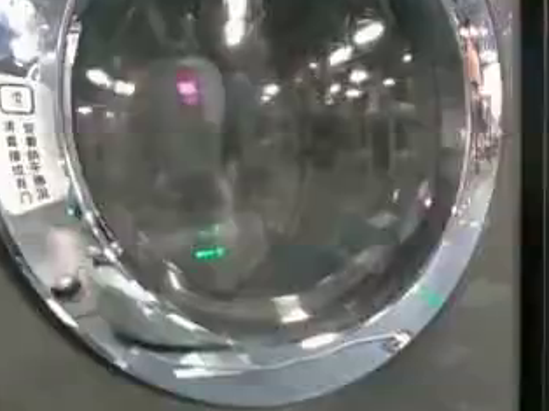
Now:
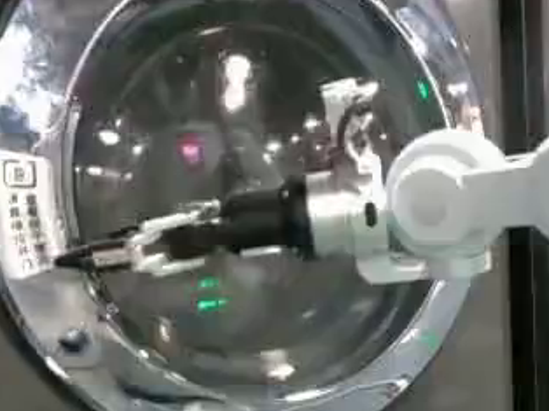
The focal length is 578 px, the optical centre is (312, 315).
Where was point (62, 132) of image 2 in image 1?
[60, 56]
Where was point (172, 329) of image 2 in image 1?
[178, 273]
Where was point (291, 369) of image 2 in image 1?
[303, 315]
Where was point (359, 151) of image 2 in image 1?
moved
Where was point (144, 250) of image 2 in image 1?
moved
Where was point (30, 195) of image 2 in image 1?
[28, 122]
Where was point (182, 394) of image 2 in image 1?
[184, 343]
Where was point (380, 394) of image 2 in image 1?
[381, 348]
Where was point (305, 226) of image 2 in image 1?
moved
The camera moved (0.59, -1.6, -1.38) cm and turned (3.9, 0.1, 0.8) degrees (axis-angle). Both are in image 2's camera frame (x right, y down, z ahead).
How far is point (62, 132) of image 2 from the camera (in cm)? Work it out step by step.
Match in image 1: (60, 56)
Lens distortion: small
Corrected for the turn = (60, 56) rotated by (-3.9, -0.1, -0.8) degrees = (62, 105)
Parallax in y = 105 - 132 = -27 px
Pixels from centre = 105 - 315 = -210 px
Depth = (focal length × move down - pixels from centre × move ahead) / parallax = (578 × (-1.6) - (-210) × (-1.38)) / (-27) = (-924.8 - 289.8) / (-27) = -1214.6 / (-27) = 45.0 cm
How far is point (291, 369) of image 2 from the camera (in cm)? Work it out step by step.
Match in image 1: (303, 315)
Lens distortion: small
Corrected for the turn = (303, 315) rotated by (-3.9, -0.1, -0.8) degrees = (302, 355)
Parallax in y = 355 - 369 = -14 px
Pixels from centre = 355 - 315 = 40 px
Depth = (focal length × move down - pixels from centre × move ahead) / parallax = (578 × (-1.6) - 40 × (-1.38)) / (-14) = (-924.8 - (-55.2)) / (-14) = -869.6 / (-14) = 62.1 cm
